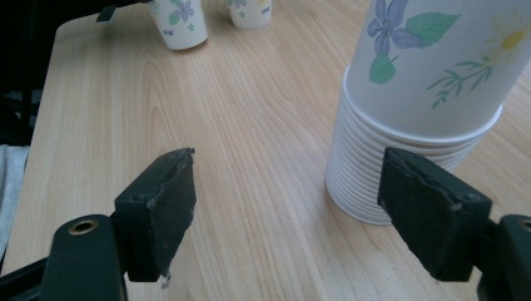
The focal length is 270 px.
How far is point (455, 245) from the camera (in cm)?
6.7
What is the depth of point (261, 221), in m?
0.200
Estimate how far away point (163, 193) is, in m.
0.071
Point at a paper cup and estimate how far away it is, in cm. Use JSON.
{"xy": [178, 15], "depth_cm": 30.2}
